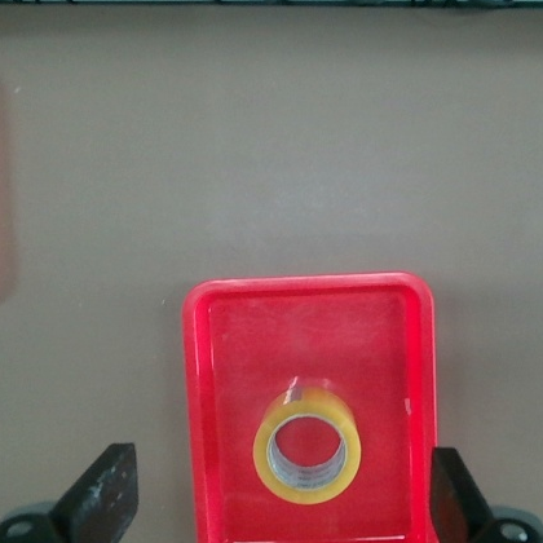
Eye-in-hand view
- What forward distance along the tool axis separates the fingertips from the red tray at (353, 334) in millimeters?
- 390 millimeters
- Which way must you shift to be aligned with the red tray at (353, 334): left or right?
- Right
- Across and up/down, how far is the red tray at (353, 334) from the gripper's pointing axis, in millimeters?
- 50 millimeters right, then 49 millimeters down
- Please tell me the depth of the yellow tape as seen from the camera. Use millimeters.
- 527 millimeters
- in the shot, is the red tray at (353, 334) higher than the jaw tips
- Yes
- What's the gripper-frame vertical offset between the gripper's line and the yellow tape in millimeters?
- 198 millimeters down
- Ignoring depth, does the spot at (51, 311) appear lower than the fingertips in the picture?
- No
